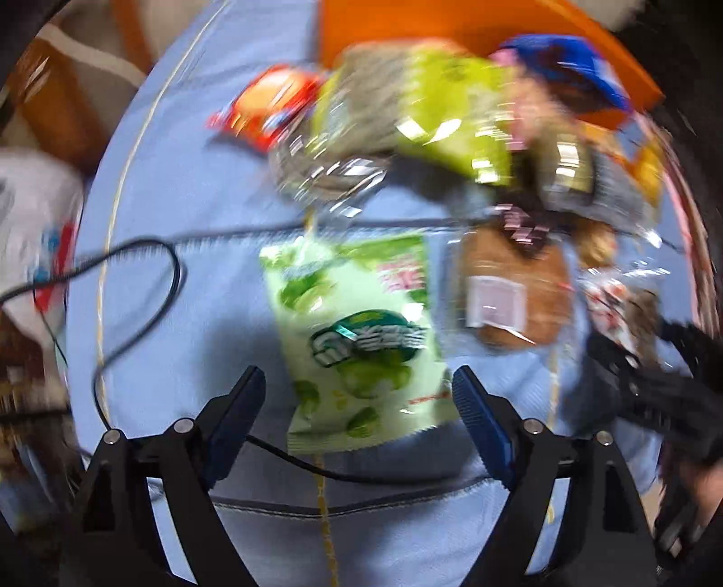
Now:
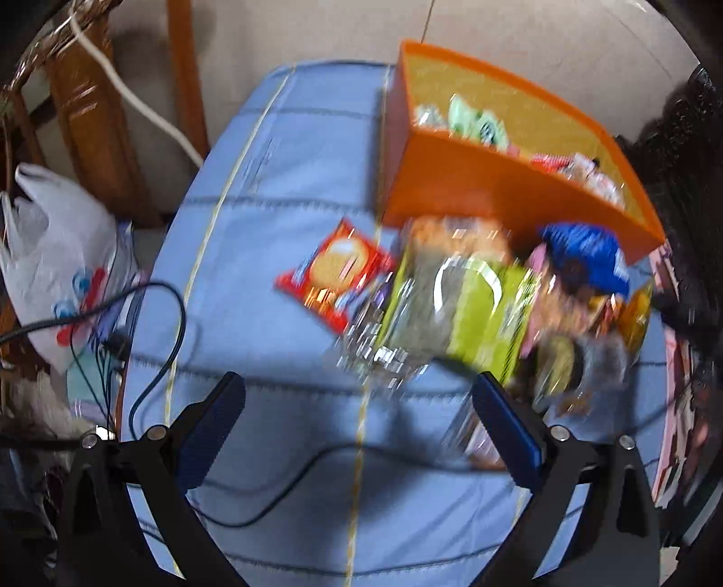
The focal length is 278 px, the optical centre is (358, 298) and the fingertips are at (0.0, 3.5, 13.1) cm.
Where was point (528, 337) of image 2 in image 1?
[514, 126]
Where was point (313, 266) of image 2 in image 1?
[241, 98]
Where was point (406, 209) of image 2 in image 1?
[342, 37]
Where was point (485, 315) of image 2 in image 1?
[444, 94]
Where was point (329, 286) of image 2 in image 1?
[258, 111]
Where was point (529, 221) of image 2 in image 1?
[486, 34]
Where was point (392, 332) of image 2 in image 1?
[329, 134]
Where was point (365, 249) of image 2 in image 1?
[300, 79]
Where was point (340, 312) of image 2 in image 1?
[271, 132]
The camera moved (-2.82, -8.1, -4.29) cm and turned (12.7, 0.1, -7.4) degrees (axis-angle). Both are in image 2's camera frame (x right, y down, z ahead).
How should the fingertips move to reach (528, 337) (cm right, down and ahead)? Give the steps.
Same point in image 1: (514, 126)
Lens distortion: too large to triangulate
Depth ~ 16.9 cm
Right of the camera ~ 12.1 cm
Down from the camera ~ 2.8 cm
Offset = (right, down, depth) - fingertips = (12.1, 2.8, 16.9) - (0.0, 3.5, 13.1) = (12.1, -0.7, 3.8) cm
Is that point where the fingertips would close? no
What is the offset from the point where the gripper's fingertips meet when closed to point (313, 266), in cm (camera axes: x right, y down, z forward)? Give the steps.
Same point in image 1: (241, 98)
Lens distortion: too large to triangulate
Depth ~ 20.2 cm
Right of the camera = (x - centre x) * depth / focal length = (313 - 358) * 20.2 / 278 = -3.3 cm
Down from the camera = (y - centre y) * depth / focal length = (266 - 298) * 20.2 / 278 = -2.3 cm
Offset = (right, down, depth) - fingertips = (-3.3, -2.3, 20.2) - (0.0, 3.5, 13.1) = (-3.3, -5.8, 7.1) cm
Is that point where the fingertips would close? no
